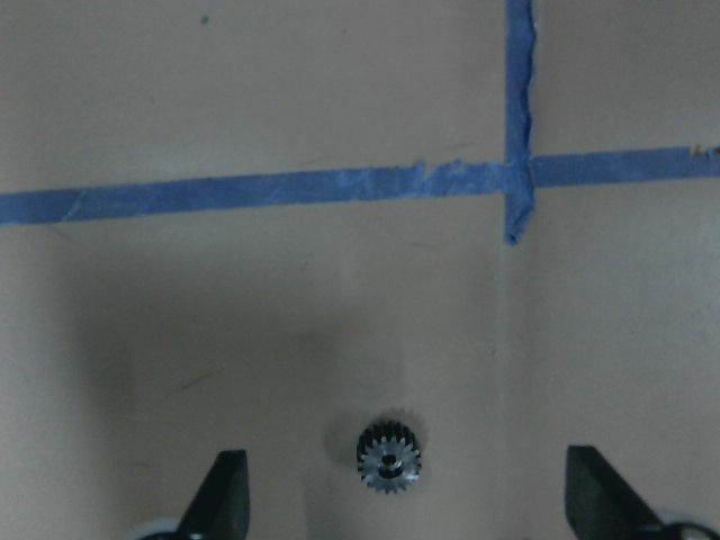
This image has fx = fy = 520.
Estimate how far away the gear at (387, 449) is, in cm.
17.1
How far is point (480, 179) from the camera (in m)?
0.163
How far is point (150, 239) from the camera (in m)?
0.164
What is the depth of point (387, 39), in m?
0.154
